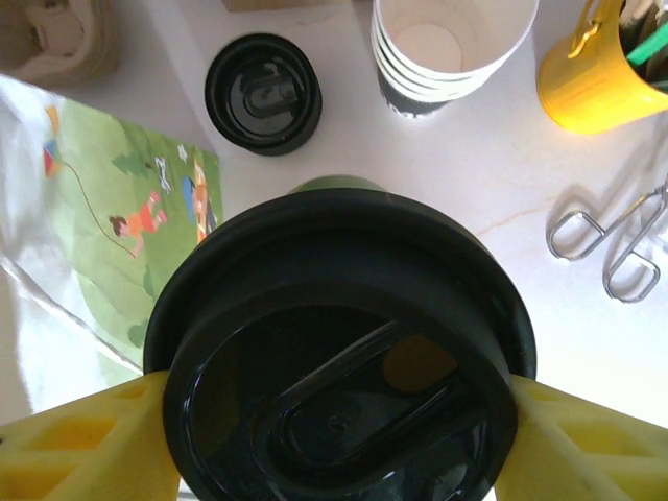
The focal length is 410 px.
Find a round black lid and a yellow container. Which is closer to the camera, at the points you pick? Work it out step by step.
Round black lid: at (263, 96), depth ≈ 33.6 cm
Yellow container: at (592, 93), depth ≈ 30.2 cm
Compare the depths: 30.2 < 33.6
Answer: yellow container
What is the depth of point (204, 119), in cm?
39.0
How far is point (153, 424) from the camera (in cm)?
7.6
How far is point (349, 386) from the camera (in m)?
0.086
